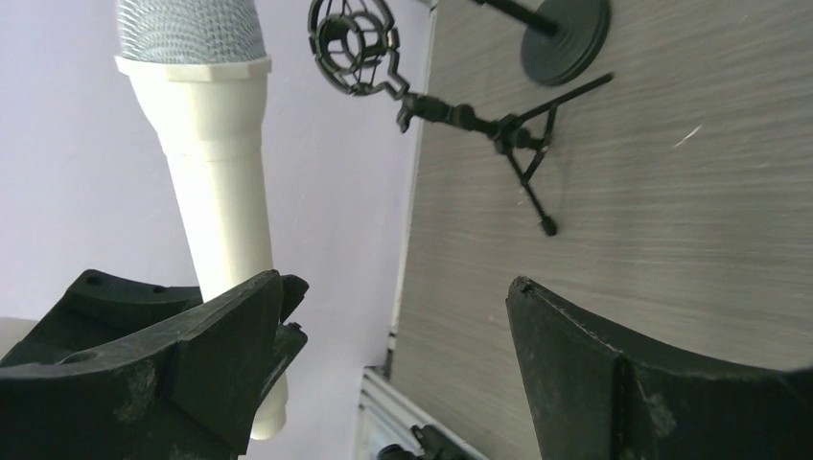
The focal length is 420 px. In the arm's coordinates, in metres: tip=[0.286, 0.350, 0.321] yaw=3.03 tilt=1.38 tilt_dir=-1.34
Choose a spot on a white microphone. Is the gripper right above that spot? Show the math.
White microphone: at (193, 61)
Where the gripper would land: (760, 321)
Offset right in the picture: about 0.001 m
Offset up in the picture: about 0.065 m
Picture right, in the arm's axes = (cos(yaw), sin(yaw)) = (cos(3.03), sin(3.03)) = (-0.994, 0.111)
Picture up, in the arm's axes = (-sin(yaw), cos(yaw)) = (-0.111, -0.994)
Move = offset right * picture right + offset up * picture up = 0.001 * (-0.994, 0.111) + 0.065 * (-0.111, -0.994) = (-0.008, -0.064) m
Goal = tip + move = (0.286, 0.350) + (-0.008, -0.064) = (0.278, 0.286) m
Distance to move = sqrt((-0.008)^2 + (-0.064)^2) = 0.064 m
Lined up (within 0.02 m)? 0.064 >= 0.02, so no
